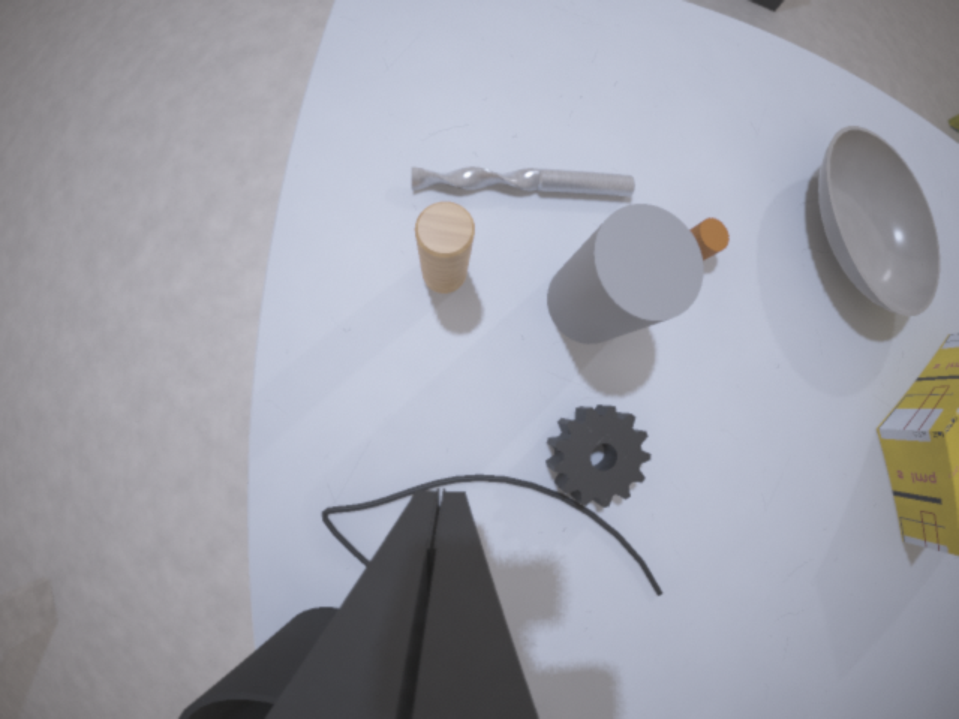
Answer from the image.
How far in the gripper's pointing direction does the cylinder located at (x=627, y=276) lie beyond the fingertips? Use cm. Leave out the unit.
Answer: 3.4
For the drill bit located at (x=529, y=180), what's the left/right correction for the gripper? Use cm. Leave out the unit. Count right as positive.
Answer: 3.7
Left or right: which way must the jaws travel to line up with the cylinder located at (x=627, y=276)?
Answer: right
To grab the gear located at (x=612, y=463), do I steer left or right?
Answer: right
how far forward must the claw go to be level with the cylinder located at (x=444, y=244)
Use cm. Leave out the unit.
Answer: 4.6
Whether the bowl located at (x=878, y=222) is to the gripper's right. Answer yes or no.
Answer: yes
